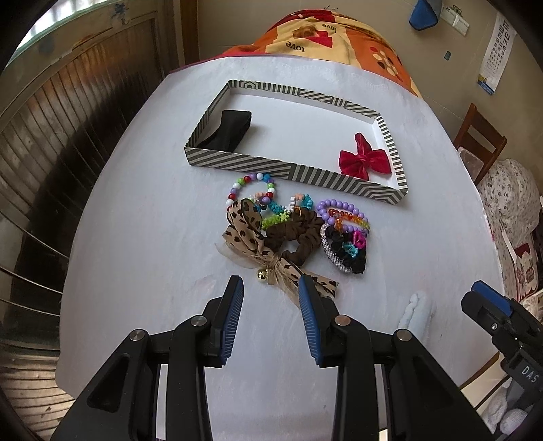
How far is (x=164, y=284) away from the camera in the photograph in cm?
20.7

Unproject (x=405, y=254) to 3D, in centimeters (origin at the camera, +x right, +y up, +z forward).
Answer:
(19.5, -4.0, 25.8)

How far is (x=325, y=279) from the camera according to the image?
0.212 metres

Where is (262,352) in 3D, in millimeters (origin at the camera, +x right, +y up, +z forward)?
(-9, -131, 189)

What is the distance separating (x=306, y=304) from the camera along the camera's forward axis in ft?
0.317

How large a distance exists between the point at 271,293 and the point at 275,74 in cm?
45.3

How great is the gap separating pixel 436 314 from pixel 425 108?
0.589 meters

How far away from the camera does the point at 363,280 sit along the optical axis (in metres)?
0.235

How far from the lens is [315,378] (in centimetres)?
18.0

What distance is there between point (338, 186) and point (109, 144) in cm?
52.0

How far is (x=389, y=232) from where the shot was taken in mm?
270

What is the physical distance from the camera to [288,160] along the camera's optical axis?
303mm

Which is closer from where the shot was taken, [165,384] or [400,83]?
[165,384]

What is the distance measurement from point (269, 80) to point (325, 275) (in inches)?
16.36

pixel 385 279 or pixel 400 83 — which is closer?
pixel 385 279

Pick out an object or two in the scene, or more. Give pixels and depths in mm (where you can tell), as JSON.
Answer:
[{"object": "striped tray", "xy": [295, 173], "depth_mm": 268}, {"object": "leopard-print bow", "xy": [247, 230], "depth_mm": 208}, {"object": "white worktop", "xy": [142, 244], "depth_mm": 223}, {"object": "brown scrunchie", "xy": [298, 237], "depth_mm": 229}, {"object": "black band", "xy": [227, 131]}, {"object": "red bow", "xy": [364, 160], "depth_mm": 297}]

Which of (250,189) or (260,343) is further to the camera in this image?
(250,189)

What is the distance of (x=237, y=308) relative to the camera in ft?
0.335
